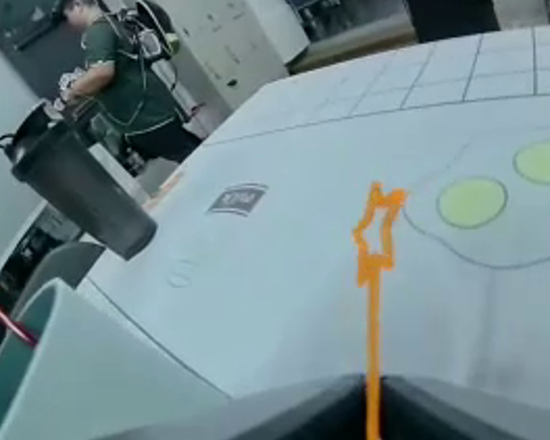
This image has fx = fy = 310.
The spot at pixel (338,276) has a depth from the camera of 20.5 cm.
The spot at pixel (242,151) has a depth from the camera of 46.1 cm.
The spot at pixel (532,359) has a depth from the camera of 10.0 cm.
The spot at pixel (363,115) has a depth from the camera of 33.6 cm.
